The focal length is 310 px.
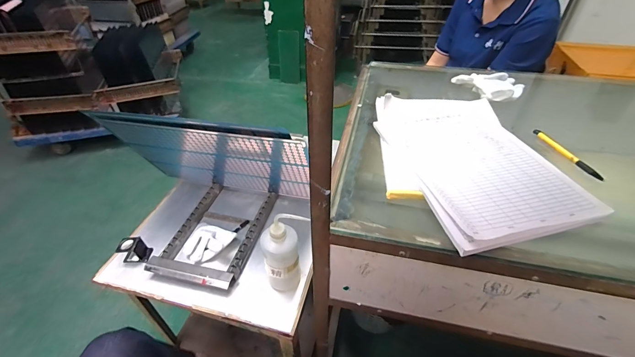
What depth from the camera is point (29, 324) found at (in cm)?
107.9

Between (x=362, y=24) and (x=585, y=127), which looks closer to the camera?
(x=585, y=127)

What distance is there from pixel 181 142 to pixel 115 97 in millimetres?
1148

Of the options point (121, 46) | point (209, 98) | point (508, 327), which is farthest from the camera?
point (209, 98)

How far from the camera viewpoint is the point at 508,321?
46.5 centimetres

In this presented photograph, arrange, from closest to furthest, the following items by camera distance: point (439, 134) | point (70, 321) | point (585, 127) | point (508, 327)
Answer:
point (508, 327), point (439, 134), point (70, 321), point (585, 127)

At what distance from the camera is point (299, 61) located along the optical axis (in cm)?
230.6

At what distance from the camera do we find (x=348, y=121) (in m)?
0.622

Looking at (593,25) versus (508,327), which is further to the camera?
(593,25)

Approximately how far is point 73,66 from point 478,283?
1.986m

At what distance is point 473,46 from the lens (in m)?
1.041

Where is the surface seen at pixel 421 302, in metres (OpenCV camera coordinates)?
(0.159, 0.191, 0.481)

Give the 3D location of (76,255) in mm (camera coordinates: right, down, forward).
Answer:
(-1024, 326, 1332)

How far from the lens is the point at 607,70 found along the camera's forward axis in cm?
125.5

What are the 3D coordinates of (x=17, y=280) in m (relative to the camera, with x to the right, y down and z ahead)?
(-1.183, 0.403, 1.234)

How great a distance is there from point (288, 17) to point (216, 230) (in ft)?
5.910

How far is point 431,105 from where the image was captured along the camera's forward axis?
0.614 metres

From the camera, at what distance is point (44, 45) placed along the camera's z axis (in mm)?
1447

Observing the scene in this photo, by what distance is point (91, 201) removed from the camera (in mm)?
1551

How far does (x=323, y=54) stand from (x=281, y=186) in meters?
0.623

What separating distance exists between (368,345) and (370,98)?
76.2 cm

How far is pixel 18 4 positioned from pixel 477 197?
6.904 ft

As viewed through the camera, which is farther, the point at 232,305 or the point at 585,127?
the point at 585,127
